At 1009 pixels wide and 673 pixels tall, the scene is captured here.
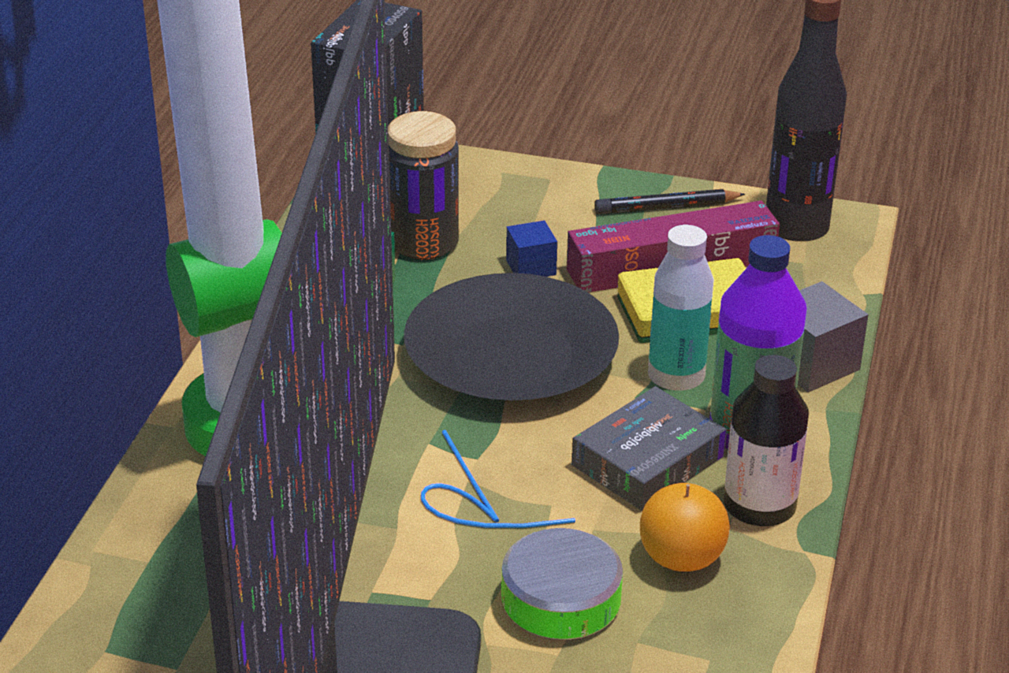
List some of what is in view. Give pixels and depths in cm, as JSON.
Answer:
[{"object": "bottle", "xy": [756, 324], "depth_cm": 143.9}, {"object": "block", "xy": [830, 337], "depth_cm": 155.4}]

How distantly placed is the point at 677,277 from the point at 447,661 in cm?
37.9

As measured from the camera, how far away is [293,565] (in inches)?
40.63

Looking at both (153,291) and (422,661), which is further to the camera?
(153,291)

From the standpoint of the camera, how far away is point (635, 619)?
136.3 centimetres

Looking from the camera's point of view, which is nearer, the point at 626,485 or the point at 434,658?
the point at 434,658

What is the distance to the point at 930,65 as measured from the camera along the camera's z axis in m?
3.564

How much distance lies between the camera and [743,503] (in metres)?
1.437

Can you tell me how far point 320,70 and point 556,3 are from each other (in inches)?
81.97

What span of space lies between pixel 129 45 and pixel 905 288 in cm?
148.4

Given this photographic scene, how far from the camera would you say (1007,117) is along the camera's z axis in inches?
134.30

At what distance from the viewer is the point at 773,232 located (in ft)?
5.602

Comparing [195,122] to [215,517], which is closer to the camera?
[215,517]

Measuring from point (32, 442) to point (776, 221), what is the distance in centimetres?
72.0

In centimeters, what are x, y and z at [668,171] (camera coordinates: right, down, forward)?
(27.5, -27.8, 325.1)

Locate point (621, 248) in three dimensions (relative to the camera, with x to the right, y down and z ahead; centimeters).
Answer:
(10.1, -7.6, 166.9)

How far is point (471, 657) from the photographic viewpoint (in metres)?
1.317

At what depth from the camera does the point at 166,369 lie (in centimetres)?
211.9
